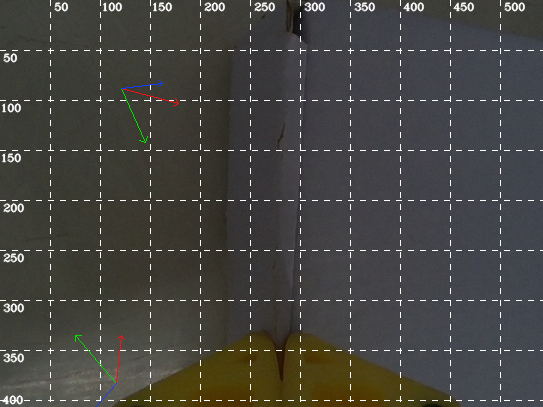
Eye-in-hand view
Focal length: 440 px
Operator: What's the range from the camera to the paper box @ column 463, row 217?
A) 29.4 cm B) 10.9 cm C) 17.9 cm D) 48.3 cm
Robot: B
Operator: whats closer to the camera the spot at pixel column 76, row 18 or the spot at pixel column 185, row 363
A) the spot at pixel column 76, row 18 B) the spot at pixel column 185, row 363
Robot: A
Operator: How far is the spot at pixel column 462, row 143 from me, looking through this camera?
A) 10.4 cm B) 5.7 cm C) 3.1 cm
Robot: A
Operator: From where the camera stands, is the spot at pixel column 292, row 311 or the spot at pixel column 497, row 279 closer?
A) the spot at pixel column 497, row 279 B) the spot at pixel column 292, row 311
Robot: B
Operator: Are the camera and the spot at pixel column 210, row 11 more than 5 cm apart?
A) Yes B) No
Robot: A
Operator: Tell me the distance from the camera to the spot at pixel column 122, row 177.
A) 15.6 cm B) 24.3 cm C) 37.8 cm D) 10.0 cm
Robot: D
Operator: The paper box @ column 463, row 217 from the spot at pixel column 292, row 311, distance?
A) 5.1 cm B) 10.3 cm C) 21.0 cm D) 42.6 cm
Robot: A
